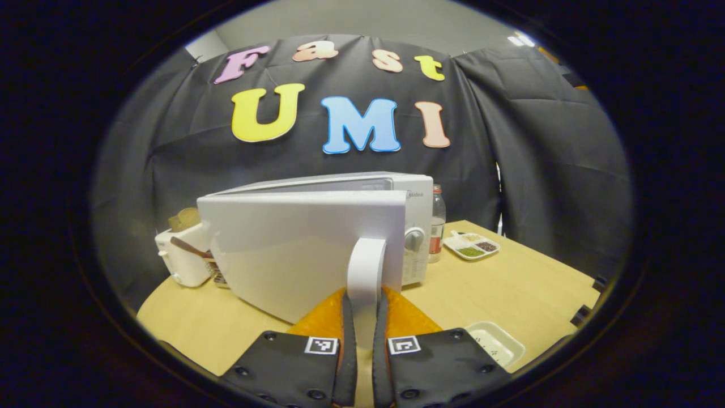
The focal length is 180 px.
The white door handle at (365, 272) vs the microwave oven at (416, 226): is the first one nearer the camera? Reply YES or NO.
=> YES
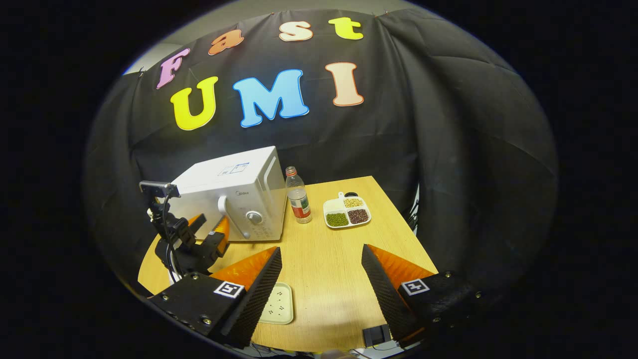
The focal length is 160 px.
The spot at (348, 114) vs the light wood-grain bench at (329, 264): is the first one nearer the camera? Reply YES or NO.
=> NO
